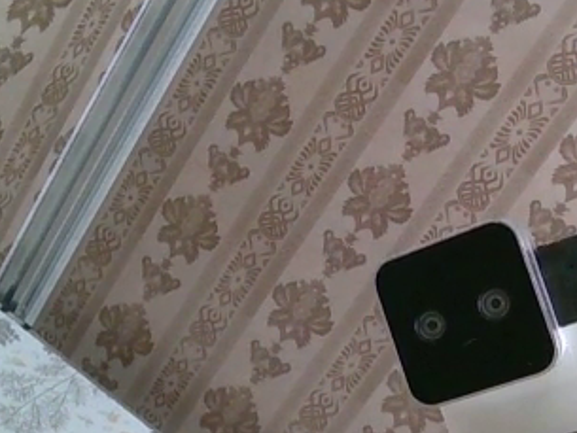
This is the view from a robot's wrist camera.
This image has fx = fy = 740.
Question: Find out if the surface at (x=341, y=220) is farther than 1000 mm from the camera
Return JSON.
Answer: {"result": false}

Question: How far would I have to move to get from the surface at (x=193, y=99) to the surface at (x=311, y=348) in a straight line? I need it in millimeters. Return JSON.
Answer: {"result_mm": 268}

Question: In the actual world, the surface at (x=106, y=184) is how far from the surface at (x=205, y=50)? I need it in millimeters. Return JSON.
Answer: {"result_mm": 168}

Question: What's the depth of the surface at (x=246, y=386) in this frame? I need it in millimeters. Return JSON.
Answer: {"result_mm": 748}

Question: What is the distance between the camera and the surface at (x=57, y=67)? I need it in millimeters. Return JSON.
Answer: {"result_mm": 679}

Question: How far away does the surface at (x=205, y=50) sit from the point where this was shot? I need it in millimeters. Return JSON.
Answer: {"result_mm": 745}

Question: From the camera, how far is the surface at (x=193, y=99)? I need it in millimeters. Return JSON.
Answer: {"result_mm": 751}

